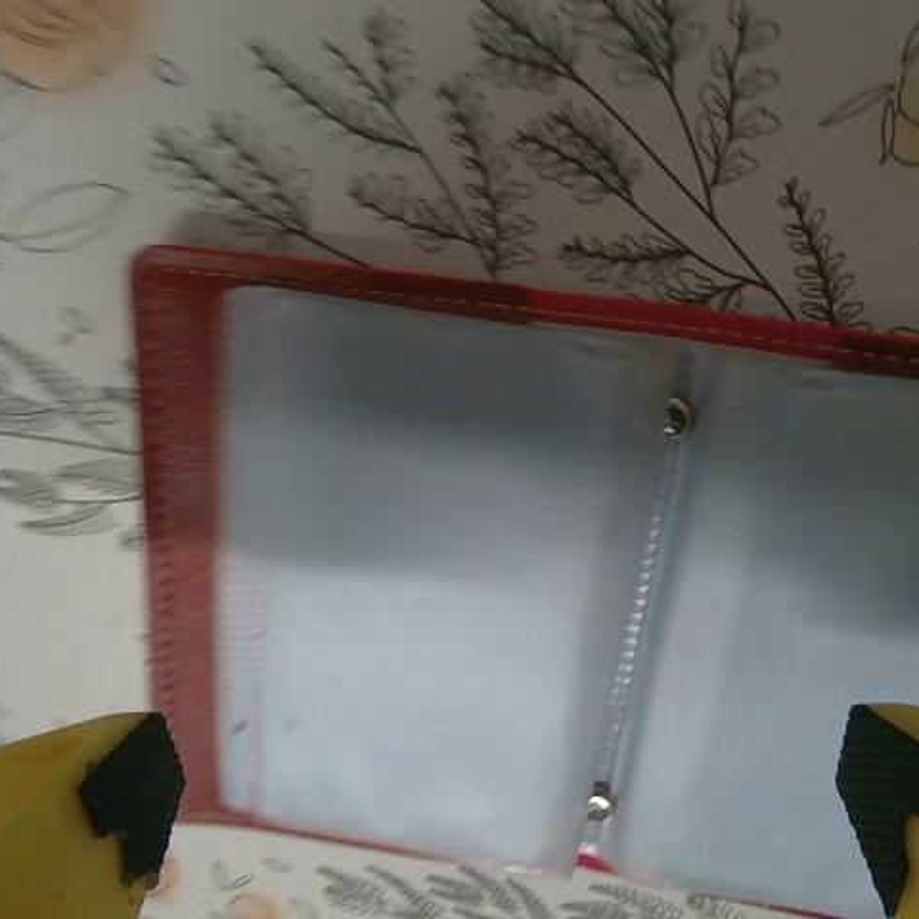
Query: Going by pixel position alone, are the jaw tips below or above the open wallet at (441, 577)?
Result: Below.
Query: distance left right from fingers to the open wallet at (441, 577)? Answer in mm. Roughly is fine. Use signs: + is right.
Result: -10
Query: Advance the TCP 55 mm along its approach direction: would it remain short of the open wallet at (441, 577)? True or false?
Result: False.
